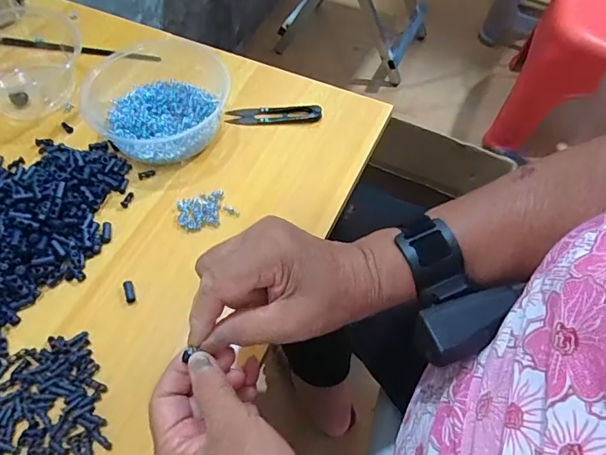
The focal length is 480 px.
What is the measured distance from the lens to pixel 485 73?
53.92 inches

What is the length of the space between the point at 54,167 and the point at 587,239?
1.441 feet

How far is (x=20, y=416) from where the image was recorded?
35.4 cm

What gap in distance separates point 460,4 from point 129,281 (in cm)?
157.7

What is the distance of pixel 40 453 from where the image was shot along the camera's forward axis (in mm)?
342

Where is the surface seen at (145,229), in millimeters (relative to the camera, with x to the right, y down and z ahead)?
(-147, 2, 448)

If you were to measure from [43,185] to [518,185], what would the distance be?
15.76 inches

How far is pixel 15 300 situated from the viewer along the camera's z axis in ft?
1.297

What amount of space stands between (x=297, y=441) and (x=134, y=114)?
57.3cm

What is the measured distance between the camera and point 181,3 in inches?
41.14

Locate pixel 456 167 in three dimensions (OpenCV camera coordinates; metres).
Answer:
(0.283, -0.110, 0.886)

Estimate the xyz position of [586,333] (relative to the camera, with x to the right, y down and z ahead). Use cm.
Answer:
(12.6, 4.7, 21.3)

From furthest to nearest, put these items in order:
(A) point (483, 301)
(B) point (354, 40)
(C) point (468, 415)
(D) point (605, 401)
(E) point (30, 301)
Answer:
(B) point (354, 40), (E) point (30, 301), (A) point (483, 301), (C) point (468, 415), (D) point (605, 401)

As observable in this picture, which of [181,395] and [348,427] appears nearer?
[181,395]

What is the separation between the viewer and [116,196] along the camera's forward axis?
463 millimetres

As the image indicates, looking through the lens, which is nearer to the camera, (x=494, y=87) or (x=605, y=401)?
(x=605, y=401)

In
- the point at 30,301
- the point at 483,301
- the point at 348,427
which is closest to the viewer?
the point at 483,301

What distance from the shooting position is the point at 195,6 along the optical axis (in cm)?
108.4

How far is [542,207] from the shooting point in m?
0.312

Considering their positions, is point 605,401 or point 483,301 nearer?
point 605,401

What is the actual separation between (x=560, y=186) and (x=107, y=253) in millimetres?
365

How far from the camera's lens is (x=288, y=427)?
78.6 centimetres

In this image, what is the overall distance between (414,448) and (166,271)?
243 mm
